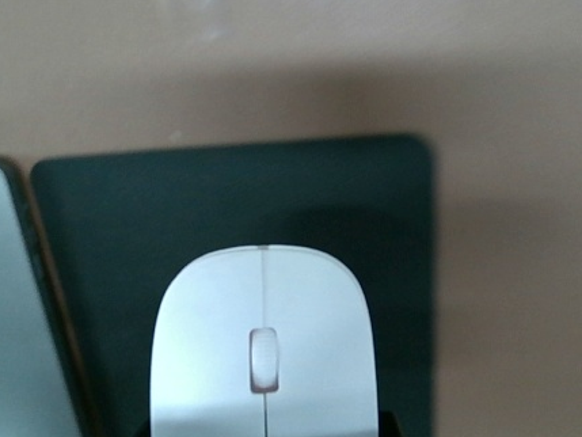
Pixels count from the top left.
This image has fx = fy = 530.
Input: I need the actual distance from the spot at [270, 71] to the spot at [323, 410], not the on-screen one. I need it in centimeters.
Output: Looks like 12.2 cm.
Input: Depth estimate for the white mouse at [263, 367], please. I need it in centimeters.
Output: I'd estimate 13.7 cm.
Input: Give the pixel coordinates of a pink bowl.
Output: I'd need a view that shows the pink bowl, and this one doesn't.
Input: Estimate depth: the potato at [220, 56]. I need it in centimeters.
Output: I don't see a potato.
